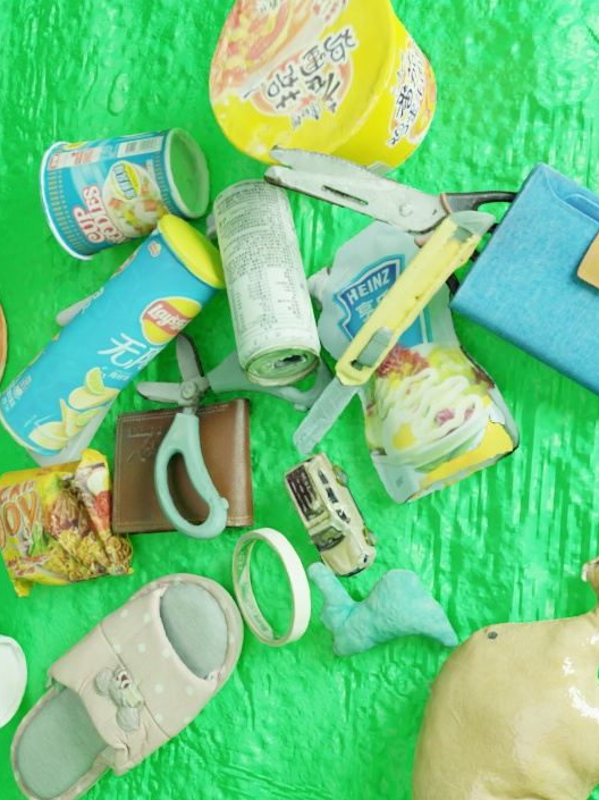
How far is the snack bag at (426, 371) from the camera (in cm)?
72.2
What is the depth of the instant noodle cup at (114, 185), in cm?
82.9
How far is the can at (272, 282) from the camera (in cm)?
75.4
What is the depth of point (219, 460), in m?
0.805
